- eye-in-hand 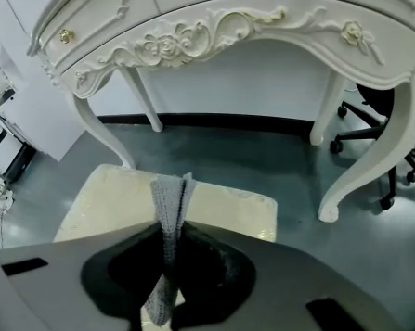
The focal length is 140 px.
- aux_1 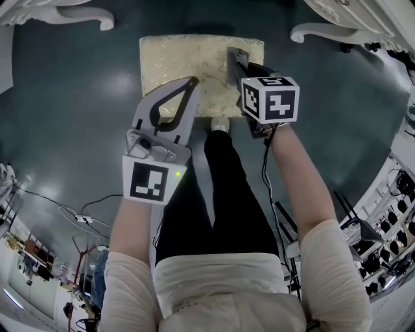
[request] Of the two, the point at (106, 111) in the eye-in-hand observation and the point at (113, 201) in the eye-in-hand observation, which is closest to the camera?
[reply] The point at (113, 201) in the eye-in-hand observation is closer.
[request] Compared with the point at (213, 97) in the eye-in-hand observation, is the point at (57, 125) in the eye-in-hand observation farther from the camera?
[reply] yes
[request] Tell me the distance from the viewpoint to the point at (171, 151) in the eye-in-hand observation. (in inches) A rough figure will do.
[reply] 33 inches, roughly.
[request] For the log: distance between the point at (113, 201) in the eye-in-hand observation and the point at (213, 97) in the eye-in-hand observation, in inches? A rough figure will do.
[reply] Approximately 28 inches.
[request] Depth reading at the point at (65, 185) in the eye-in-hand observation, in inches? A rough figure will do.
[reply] 32 inches, roughly.
